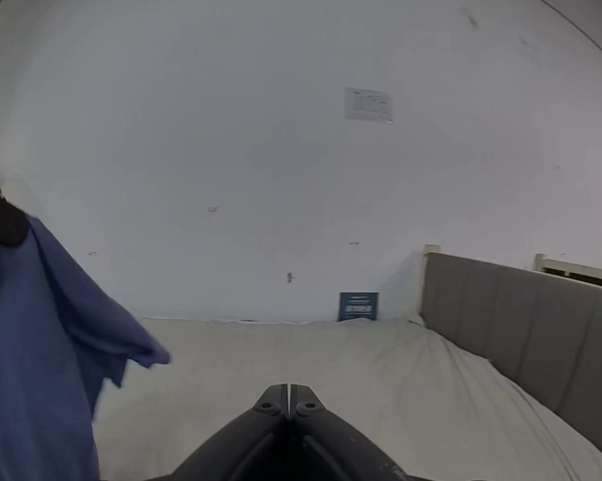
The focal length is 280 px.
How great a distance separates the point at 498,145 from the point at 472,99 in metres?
0.284

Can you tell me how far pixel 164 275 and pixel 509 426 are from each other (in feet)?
4.274

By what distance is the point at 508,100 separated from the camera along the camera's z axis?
120.3 centimetres

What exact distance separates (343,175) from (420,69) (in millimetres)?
735

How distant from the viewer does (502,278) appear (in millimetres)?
624

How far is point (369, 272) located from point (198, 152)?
91.7 cm

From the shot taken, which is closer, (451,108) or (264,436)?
(264,436)

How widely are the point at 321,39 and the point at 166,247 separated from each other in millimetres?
1233

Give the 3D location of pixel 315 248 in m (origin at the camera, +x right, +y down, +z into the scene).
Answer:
(0.061, 0.035, 1.176)

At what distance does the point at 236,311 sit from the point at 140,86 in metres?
1.196

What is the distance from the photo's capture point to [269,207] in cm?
115.7

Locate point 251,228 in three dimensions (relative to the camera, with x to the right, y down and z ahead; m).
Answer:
(-0.206, -0.053, 1.155)

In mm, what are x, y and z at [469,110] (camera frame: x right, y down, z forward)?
(881, -704, 1194)

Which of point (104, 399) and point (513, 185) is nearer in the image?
point (104, 399)

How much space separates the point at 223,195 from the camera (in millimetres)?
1142

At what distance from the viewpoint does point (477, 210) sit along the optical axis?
1215 millimetres

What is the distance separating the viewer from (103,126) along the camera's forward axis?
1087 mm

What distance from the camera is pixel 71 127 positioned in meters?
1.071

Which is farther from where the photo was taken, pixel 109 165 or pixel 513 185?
pixel 513 185

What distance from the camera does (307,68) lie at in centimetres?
114.1

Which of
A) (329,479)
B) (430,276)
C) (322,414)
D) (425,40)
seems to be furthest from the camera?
(425,40)

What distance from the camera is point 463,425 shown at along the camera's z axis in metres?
0.400

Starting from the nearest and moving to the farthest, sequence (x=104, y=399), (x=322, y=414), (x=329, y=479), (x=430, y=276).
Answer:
(x=329, y=479), (x=322, y=414), (x=104, y=399), (x=430, y=276)
